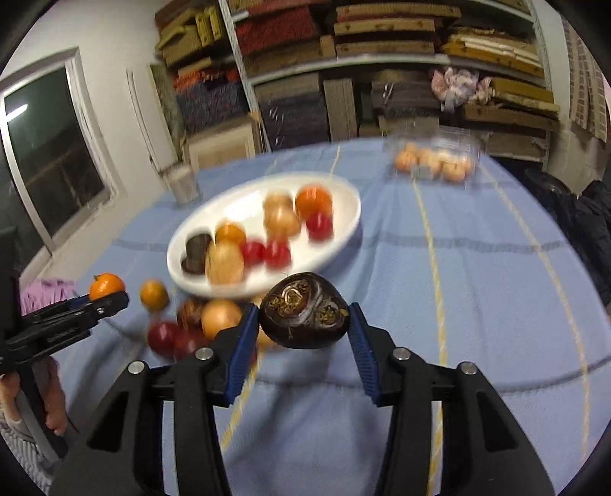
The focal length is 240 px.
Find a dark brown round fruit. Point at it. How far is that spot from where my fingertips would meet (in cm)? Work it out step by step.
Where the fingertips would meet: pixel (303, 315), depth: about 12.9 cm
Dark brown round fruit: pixel (304, 312), depth: about 11.2 cm
Forward = object depth - fingertip depth = 11.2 - 12.9 = -1.7 cm
Right of the fingertips: about 0.0 cm
Down from the fingertips: about -0.7 cm
Total distance = sqrt(forward^2 + right^2 + down^2) = sqrt((-1.7)^2 + 0.0^2 + (-0.7)^2) = 1.8 cm
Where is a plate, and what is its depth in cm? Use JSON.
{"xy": [240, 203], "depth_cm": 38.2}
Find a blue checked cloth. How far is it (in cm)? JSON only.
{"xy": [308, 434], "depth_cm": 12.3}
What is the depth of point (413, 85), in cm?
90.6
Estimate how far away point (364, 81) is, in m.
1.026
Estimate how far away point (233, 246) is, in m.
0.225
